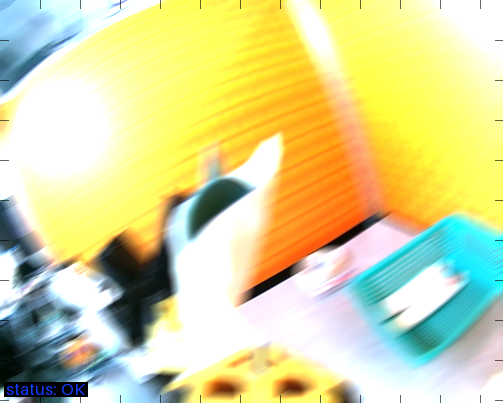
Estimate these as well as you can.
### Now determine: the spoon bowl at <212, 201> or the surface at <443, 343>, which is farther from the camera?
the surface at <443, 343>

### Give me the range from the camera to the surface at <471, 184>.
45.1 centimetres

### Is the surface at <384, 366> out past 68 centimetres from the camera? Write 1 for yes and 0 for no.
0

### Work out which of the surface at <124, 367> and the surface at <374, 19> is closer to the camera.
the surface at <374, 19>

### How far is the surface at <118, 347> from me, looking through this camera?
40.7 centimetres

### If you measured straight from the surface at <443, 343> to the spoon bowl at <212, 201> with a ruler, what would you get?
40.7 centimetres

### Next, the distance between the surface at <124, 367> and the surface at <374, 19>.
122.6 centimetres

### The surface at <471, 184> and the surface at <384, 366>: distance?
44.8 centimetres

